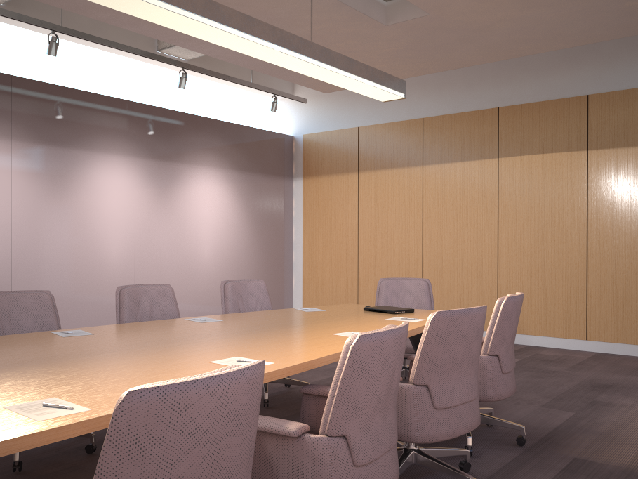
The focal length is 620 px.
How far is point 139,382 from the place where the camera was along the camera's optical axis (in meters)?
2.25

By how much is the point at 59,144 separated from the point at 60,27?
1.70m

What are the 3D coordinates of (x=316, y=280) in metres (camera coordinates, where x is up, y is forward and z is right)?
(-0.65, 9.91, -0.03)

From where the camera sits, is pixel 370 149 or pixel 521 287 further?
pixel 370 149

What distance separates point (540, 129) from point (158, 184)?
192 inches

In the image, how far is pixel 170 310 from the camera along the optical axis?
4.69m

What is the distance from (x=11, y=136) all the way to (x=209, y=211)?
289 cm

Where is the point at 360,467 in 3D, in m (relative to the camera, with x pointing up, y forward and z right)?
(-0.80, 2.19, 0.15)

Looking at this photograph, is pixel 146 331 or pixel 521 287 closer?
pixel 146 331

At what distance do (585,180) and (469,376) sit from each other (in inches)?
204

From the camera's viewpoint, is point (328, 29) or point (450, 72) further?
point (450, 72)

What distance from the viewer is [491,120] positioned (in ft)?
26.9

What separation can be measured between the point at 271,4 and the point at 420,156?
4.45 meters

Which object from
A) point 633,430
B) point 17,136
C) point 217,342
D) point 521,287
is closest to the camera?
point 217,342

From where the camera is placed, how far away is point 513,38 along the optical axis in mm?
5603

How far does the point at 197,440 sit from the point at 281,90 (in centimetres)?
905

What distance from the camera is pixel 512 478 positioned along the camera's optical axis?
336 cm

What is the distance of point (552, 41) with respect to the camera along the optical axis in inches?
225

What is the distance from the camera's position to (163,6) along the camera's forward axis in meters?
3.01

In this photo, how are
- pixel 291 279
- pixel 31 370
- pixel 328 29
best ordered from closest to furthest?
pixel 31 370 < pixel 328 29 < pixel 291 279

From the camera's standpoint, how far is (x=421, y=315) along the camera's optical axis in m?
4.51

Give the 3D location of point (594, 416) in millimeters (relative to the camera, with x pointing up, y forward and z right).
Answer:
(-1299, 4594, 2020)

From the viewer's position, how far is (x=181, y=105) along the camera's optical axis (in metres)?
8.78
